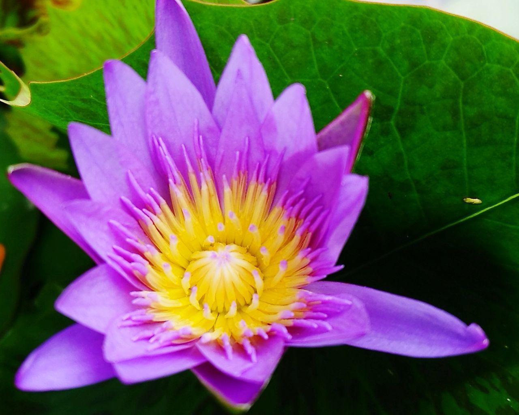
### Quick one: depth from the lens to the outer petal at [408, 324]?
About 125 millimeters.

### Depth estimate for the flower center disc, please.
About 144 millimeters.

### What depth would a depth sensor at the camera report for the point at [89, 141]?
About 128 millimeters.

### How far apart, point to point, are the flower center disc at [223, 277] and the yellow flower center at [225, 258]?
About 4 millimeters.

